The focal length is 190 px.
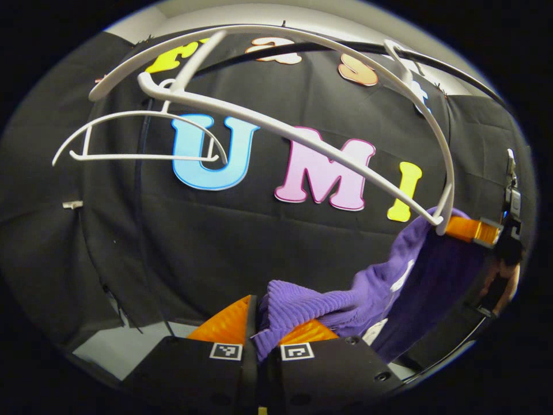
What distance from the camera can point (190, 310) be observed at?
0.732 m

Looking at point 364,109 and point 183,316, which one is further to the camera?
point 183,316

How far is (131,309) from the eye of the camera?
0.665 meters

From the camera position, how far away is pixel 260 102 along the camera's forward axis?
56.1cm

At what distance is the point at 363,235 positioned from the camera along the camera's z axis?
63.2 cm

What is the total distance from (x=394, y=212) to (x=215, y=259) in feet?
2.380

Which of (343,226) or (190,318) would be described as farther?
(190,318)

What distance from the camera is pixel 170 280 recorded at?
2.218 ft

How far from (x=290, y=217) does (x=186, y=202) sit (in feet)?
1.222

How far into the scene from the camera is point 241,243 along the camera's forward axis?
0.632 meters

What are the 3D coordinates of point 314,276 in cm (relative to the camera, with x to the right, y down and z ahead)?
(15.2, 30.6, 66.5)

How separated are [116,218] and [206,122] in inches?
24.15

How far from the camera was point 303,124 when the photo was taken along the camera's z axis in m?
0.587

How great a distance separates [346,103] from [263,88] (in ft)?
1.055

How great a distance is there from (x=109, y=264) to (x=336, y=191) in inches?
44.33

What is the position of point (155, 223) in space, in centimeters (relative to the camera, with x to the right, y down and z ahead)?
(-47.6, 7.0, 61.6)

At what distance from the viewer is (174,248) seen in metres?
0.639

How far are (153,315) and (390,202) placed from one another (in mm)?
1347

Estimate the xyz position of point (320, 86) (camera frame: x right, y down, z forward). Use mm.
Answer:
(183, -534, 557)

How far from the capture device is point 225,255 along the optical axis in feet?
2.109
